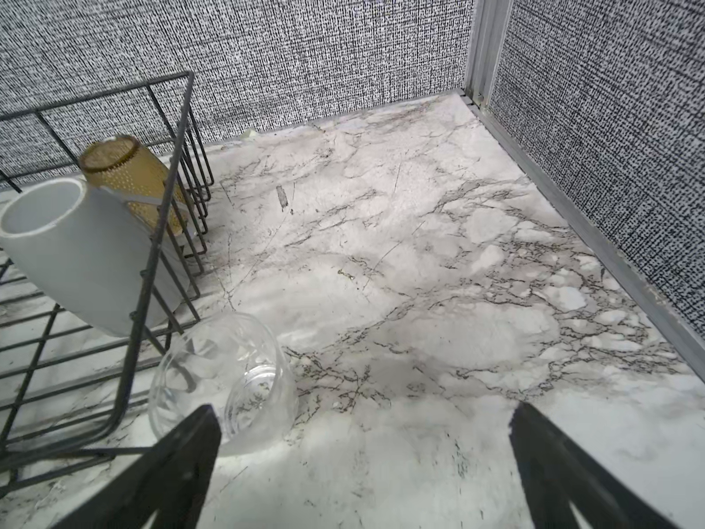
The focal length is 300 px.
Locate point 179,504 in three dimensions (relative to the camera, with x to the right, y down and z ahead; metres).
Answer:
(-0.046, 0.060, 0.082)

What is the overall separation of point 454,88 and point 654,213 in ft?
1.130

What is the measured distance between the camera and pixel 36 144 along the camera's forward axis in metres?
0.462

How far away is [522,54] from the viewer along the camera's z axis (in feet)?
1.300

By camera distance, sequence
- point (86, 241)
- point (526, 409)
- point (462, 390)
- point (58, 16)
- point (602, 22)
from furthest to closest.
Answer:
point (58, 16) > point (602, 22) > point (462, 390) > point (86, 241) > point (526, 409)

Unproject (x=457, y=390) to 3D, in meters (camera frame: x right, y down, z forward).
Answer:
(0.079, 0.088, 0.222)

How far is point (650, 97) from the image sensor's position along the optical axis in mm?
255

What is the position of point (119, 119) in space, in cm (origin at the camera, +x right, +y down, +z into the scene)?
(-35.6, -20.8, 45.7)

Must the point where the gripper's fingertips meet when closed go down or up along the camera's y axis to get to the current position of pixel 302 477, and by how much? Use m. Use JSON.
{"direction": "down", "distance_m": 0.087}

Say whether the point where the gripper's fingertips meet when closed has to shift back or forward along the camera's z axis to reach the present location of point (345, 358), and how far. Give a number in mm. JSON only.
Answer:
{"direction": "forward", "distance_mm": 151}

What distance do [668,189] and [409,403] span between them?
297mm

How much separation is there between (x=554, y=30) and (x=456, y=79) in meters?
0.172

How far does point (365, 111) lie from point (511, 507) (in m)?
0.463

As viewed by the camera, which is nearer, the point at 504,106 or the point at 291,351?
the point at 291,351

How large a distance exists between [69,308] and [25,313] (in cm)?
17.2

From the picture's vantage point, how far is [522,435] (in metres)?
0.089

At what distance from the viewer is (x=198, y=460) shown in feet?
0.286

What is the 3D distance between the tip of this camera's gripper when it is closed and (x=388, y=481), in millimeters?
135

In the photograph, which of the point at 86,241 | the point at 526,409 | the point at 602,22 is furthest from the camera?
the point at 602,22

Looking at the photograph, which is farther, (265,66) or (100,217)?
(265,66)

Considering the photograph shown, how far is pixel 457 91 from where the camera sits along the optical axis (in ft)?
1.609

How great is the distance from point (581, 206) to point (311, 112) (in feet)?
1.364

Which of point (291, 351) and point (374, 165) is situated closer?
point (291, 351)

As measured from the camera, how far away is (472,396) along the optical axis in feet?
0.716

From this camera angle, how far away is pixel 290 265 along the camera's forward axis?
0.307 metres

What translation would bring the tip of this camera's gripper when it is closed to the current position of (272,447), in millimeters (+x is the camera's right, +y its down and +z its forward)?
(-59, 75, 122)

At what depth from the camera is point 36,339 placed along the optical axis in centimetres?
29.1
